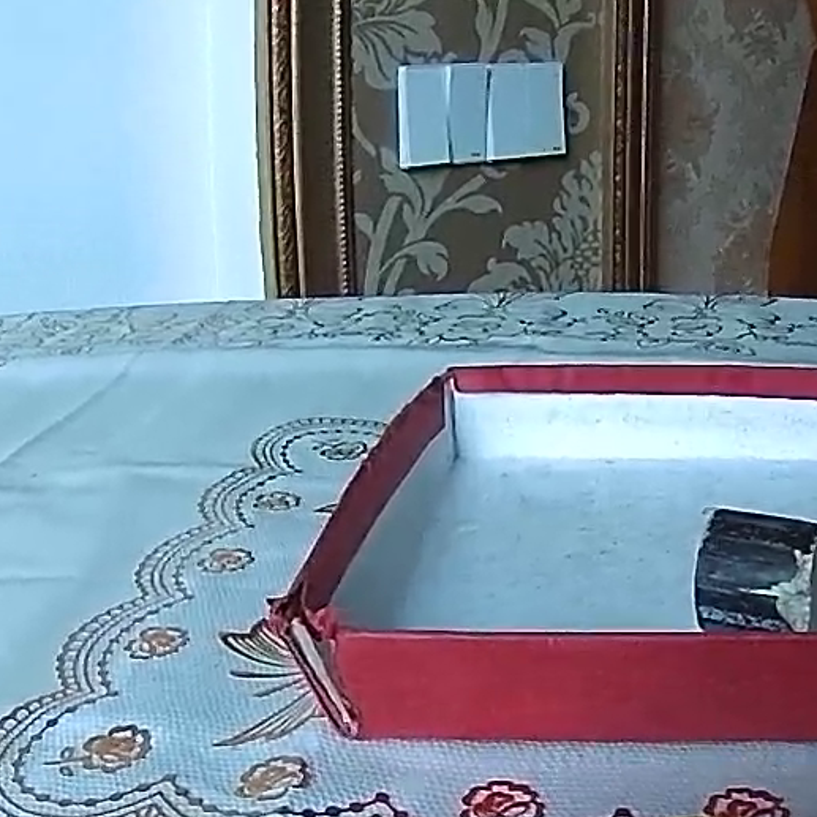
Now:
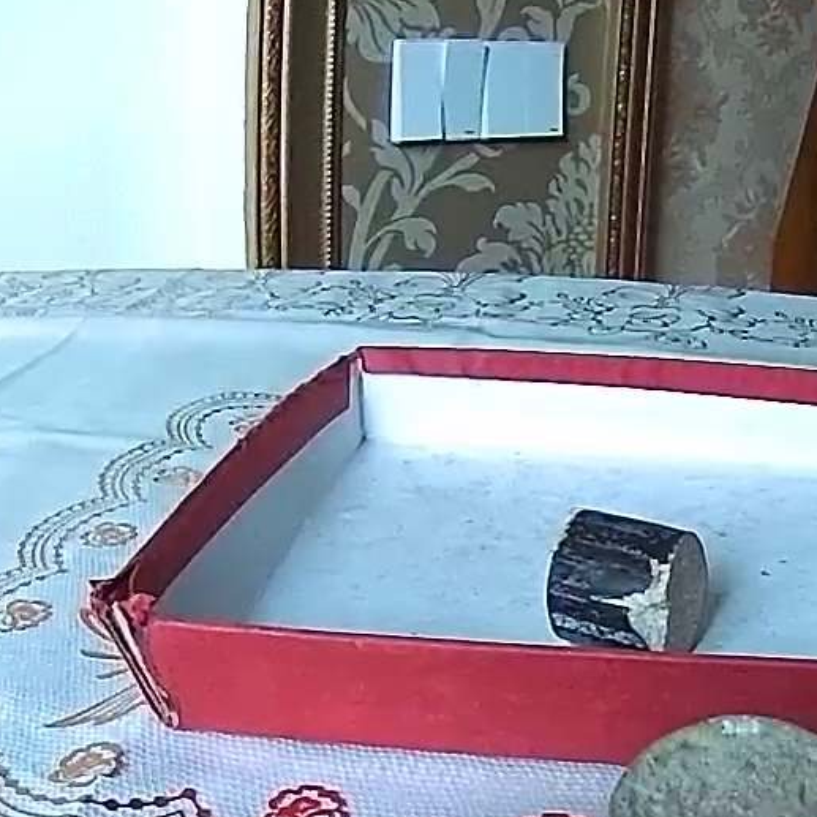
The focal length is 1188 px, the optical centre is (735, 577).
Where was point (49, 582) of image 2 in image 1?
[178, 608]
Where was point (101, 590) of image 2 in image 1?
[280, 607]
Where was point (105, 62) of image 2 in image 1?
[114, 100]
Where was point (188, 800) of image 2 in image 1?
[383, 803]
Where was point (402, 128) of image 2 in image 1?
[410, 154]
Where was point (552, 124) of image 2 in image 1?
[554, 142]
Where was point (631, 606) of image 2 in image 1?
[778, 594]
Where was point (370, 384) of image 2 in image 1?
[462, 403]
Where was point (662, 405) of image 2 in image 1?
[745, 410]
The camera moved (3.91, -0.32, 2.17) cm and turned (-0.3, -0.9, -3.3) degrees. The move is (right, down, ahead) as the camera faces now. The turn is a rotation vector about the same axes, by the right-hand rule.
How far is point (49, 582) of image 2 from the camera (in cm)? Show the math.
In image 1: (178, 608)
Lens distortion: too large to triangulate
Estimated depth ≈ 29.9 cm
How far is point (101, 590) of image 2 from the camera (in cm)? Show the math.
In image 1: (280, 607)
Lens distortion: too large to triangulate
Estimated depth ≈ 23.1 cm
